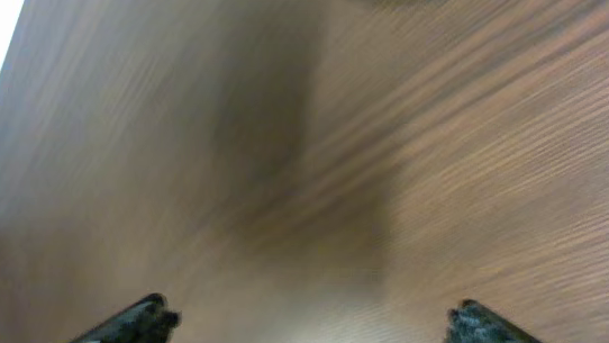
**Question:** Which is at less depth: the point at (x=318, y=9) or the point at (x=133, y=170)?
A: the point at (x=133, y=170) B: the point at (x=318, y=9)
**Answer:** B

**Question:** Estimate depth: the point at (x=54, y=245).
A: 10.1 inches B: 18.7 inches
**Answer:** B

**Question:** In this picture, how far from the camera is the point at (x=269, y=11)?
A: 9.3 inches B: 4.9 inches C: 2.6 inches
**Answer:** A

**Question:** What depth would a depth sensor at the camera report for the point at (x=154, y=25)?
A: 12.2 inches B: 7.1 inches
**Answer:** A

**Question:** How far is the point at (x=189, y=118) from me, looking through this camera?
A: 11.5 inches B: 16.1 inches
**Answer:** A

